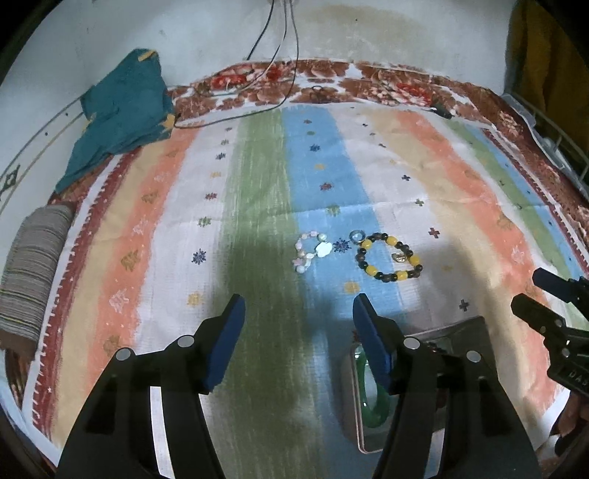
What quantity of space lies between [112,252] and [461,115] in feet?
3.580

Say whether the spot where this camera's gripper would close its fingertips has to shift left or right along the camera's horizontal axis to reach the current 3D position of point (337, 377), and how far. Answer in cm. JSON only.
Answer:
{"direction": "right", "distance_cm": 3.8}

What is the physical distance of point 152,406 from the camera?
0.159 metres

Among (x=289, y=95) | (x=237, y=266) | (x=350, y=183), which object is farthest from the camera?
(x=289, y=95)

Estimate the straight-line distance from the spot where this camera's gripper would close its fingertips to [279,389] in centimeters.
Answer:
12.0

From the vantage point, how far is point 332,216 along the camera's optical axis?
12.33 inches

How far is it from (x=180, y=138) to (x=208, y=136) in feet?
0.287

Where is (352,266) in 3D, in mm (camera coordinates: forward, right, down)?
(269, 65, 28)

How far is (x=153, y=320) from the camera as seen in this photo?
0.224m

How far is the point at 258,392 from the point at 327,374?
7.0 cm

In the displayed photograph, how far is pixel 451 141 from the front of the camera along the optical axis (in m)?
0.456

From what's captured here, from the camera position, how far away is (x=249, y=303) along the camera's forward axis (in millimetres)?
242

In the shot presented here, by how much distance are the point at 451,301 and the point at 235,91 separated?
80.2 cm

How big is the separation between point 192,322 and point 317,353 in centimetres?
14.2

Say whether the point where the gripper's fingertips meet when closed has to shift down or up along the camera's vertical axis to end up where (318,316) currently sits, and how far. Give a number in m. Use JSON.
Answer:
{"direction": "down", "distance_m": 0.044}

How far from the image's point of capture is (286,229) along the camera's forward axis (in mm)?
304

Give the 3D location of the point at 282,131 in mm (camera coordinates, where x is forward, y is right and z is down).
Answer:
(458, -35, -247)

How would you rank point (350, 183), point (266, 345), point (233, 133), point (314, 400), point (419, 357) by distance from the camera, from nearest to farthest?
point (419, 357), point (314, 400), point (266, 345), point (350, 183), point (233, 133)

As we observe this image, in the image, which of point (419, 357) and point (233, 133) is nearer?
point (419, 357)

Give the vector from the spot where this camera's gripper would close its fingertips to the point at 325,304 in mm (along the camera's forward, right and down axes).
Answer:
(111, 30, 33)

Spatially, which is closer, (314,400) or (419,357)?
(419,357)

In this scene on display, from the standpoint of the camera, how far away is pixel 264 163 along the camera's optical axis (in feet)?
1.280

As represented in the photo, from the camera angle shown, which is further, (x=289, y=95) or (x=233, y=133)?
(x=289, y=95)

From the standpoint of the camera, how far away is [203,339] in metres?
0.078

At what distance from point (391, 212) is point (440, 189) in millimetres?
130

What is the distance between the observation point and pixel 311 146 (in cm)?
41.9

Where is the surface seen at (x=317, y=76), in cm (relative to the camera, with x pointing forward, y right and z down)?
(65.1, 6.9, -59.7)
